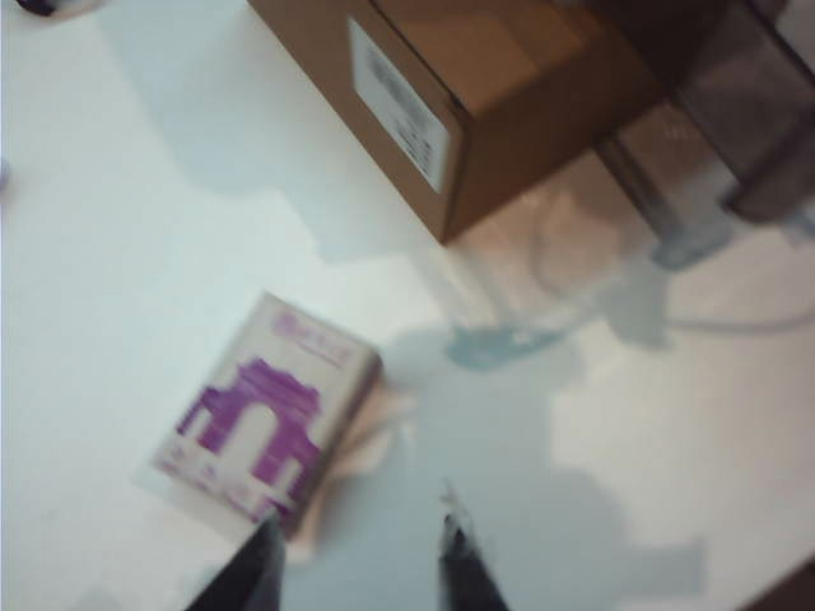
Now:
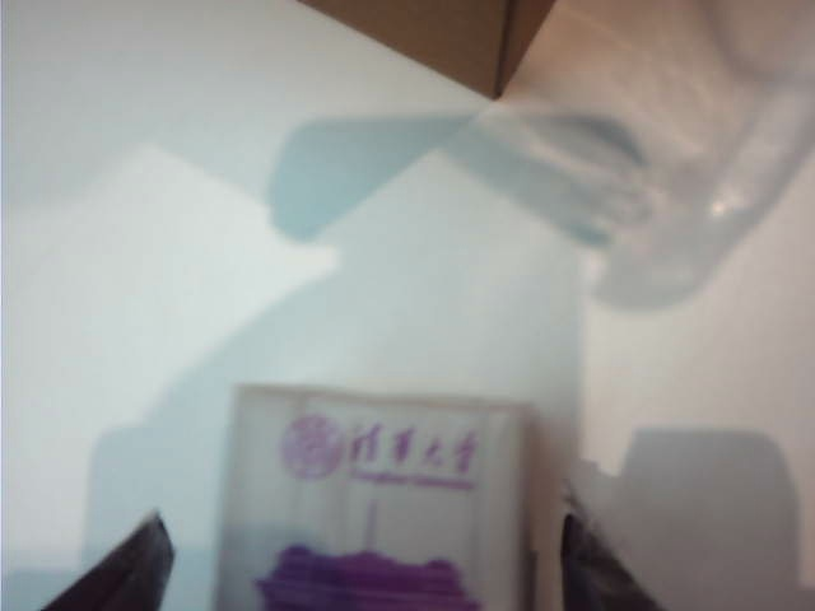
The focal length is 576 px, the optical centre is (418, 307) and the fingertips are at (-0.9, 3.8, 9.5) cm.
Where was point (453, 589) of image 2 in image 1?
[314, 401]
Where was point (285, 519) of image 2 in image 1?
[261, 347]
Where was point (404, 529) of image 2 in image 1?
[306, 371]
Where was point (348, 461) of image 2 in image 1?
[296, 336]
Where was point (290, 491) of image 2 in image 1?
[268, 337]
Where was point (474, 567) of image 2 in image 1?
[327, 397]
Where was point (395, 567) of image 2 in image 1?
[296, 383]
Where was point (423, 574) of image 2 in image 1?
[306, 391]
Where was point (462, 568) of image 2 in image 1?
[322, 395]
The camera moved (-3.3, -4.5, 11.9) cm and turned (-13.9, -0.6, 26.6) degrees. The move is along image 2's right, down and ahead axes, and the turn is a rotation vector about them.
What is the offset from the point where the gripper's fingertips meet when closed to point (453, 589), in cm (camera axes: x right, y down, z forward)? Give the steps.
In image 1: (314, 401)
Lens distortion: small
With the camera's turn undone = (314, 401) rotated by (13.9, 0.6, -26.6) degrees = (342, 300)
Shift in y = 300 - 589 = -289 px
Pixels from centre = 300 - 307 = -7 px
Depth = (focal length * move down - pixels from centre * move ahead) / shift = (576 * (-4.5) - (-7) * 11.9) / (-289) = (-2592 - (-83.3)) / (-289) = -2508.7 / (-289) = 8.7 cm
Right of the camera = (x - centre x) * depth / focal length = (453 - 418) * 8.7 / 576 = 0.5 cm
Down from the camera = (y - centre y) * depth / focal length = (589 - 307) * 8.7 / 576 = 4.3 cm
Offset = (right, down, depth) - fingertips = (0.5, 4.3, 8.7) - (-0.9, 3.8, 9.5) = (1.4, 0.5, -0.8) cm
Would the fingertips close on that exact spot? yes
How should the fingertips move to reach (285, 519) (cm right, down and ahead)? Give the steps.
In image 1: (261, 347)
Lens distortion: small
With the camera's turn undone = (261, 347) rotated by (13.9, 0.6, -26.6) degrees = (270, 276)
Shift in y = 276 - 519 = -243 px
Pixels from centre = 276 - 307 = -31 px
Depth = (focal length * move down - pixels from centre * move ahead) / shift = (576 * (-4.5) - (-31) * 11.9) / (-243) = (-2592 - (-368.9)) / (-243) = -2223.1 / (-243) = 9.1 cm
Right of the camera = (x - centre x) * depth / focal length = (285 - 418) * 9.1 / 576 = -2.1 cm
Down from the camera = (y - centre y) * depth / focal length = (519 - 307) * 9.1 / 576 = 3.3 cm
Offset = (right, down, depth) - fingertips = (-2.1, 3.3, 9.1) - (-0.9, 3.8, 9.5) = (-1.2, -0.5, -0.4) cm
Would the fingertips close on that exact spot? yes
